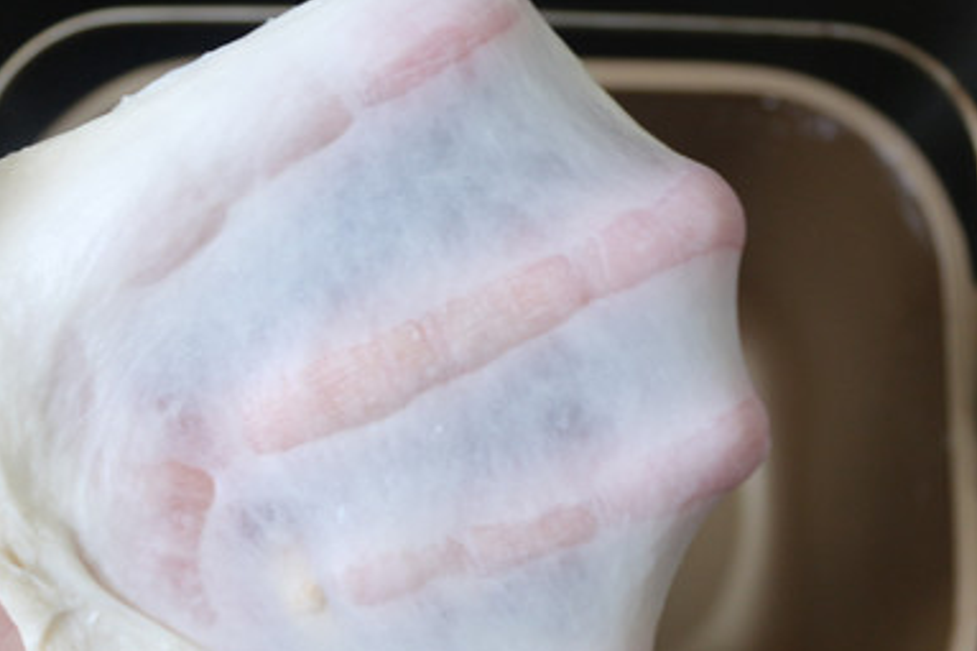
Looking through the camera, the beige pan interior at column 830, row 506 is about 14.9 inches away.
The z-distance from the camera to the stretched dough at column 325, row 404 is 10.0 inches.
